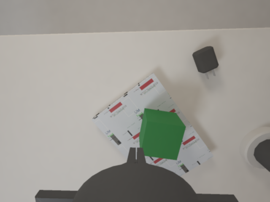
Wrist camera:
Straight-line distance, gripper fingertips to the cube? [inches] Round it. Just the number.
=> 4
